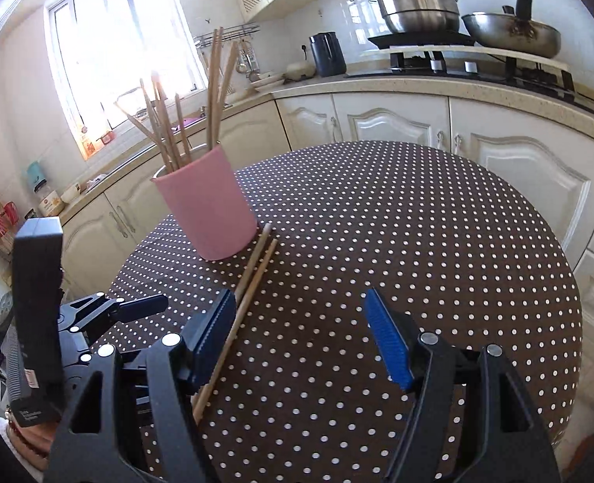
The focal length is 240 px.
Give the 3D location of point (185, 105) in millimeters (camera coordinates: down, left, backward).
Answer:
(-813, 681, -1178)

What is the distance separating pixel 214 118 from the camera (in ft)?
0.666

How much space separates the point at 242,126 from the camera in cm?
91.8

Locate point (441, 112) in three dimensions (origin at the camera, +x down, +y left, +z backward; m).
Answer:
(-0.276, -0.312, -0.396)

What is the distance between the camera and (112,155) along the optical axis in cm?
104.4

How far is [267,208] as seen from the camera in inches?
11.88

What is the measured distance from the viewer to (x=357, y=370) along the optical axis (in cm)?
12.8

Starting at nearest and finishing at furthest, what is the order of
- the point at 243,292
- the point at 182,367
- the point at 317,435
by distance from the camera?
the point at 182,367 < the point at 317,435 < the point at 243,292

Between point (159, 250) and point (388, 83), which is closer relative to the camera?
point (159, 250)

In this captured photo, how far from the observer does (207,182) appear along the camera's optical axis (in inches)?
7.92

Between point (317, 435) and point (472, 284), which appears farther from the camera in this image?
point (472, 284)

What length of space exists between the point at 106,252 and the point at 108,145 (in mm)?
710

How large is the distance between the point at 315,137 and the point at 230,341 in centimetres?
86.2

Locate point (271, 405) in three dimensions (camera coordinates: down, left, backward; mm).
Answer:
(102, 16, -124)

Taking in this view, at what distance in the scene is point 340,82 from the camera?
577mm

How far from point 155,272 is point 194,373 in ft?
0.817

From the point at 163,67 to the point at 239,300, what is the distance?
161.8cm

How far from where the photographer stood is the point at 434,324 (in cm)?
13.2

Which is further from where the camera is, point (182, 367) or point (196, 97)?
point (196, 97)

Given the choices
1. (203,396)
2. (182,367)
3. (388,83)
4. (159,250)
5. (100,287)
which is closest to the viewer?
(182,367)

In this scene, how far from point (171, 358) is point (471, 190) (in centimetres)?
29.2

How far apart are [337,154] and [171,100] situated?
54.08 inches

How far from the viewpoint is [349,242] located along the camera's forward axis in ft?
0.703
